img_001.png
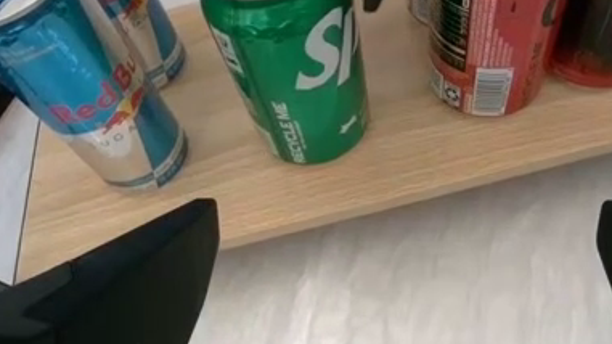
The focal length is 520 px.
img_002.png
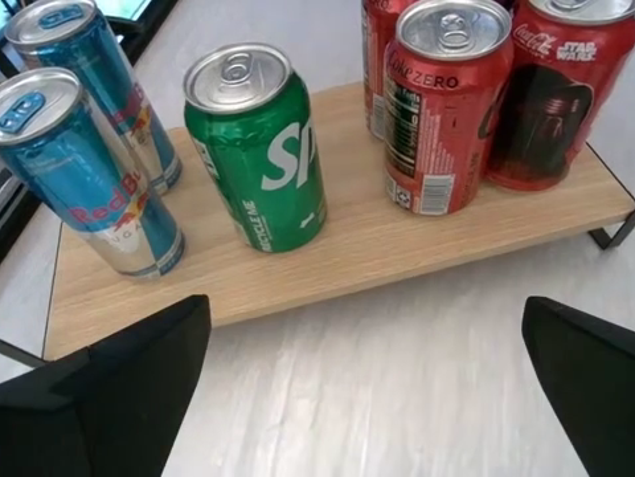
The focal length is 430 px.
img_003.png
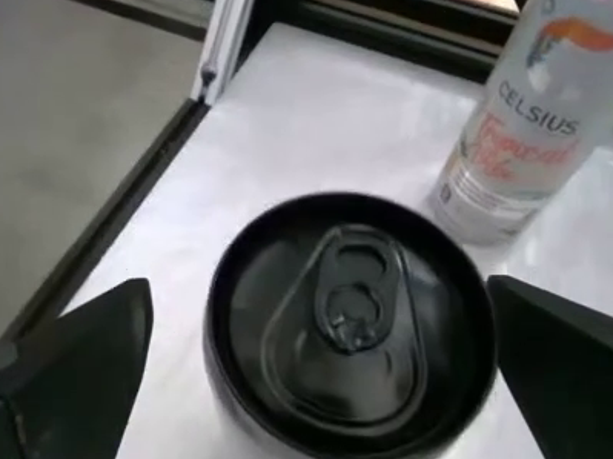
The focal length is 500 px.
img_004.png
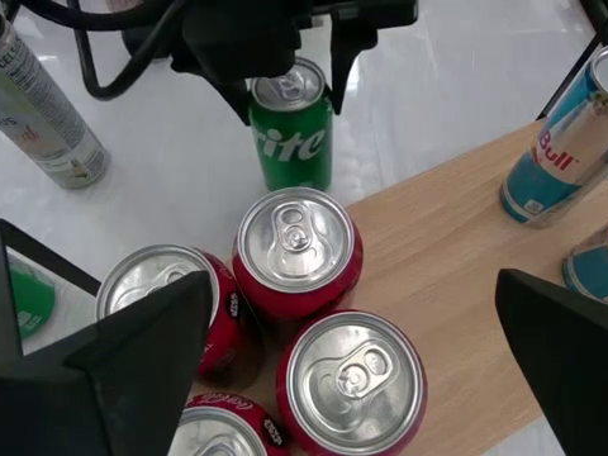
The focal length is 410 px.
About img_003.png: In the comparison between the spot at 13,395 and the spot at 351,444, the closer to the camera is the spot at 13,395.
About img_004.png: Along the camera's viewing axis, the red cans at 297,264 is 19 cm out.
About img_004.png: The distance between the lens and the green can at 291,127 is 29 cm.
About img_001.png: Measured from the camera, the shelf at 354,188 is 28 cm away.
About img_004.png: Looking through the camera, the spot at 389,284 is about 31 cm away.
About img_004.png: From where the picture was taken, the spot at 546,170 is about 27 cm away.
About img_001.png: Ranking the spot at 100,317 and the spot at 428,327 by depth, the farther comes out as the spot at 428,327.
